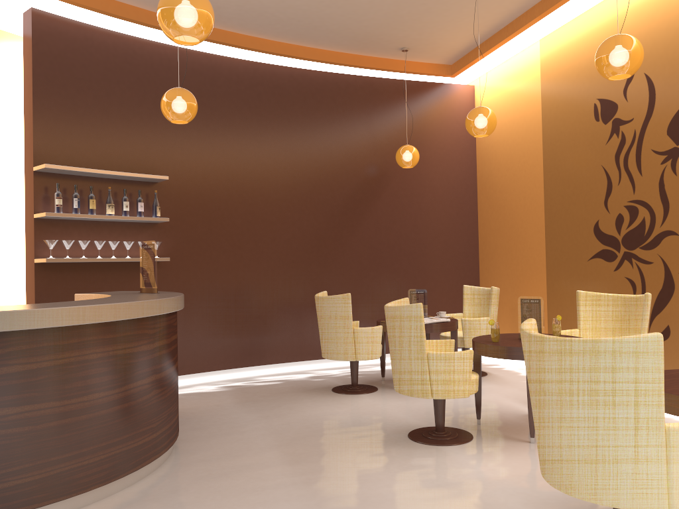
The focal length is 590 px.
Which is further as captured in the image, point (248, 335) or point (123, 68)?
point (248, 335)

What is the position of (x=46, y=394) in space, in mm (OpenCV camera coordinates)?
(-1510, 721, 3025)

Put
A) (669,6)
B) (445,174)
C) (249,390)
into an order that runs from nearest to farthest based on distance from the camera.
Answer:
(669,6) < (249,390) < (445,174)

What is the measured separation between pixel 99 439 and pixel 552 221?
5.28 metres

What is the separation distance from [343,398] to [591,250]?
2972mm

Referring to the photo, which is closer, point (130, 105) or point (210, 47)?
point (130, 105)

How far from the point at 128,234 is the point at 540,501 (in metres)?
4.76

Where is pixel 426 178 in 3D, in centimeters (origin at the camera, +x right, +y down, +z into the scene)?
(119, -104, 807)

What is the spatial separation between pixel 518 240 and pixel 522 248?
4.5 inches

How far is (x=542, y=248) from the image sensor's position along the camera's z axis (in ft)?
22.6

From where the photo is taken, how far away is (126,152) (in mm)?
6219

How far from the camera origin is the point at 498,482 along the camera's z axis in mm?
3423

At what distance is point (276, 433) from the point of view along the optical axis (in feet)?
14.9

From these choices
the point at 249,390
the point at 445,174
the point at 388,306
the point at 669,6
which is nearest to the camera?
the point at 388,306

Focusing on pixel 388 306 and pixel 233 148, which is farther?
pixel 233 148

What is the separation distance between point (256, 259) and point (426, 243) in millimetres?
2399

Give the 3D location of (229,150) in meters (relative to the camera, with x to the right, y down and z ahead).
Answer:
(-1.31, -1.24, 6.96)

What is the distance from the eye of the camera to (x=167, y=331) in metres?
3.93

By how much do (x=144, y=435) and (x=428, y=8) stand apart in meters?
5.05

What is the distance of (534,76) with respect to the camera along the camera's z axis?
22.9ft

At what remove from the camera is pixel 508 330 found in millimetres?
7584

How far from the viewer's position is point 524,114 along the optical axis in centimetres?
718

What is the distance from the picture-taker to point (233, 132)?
699cm
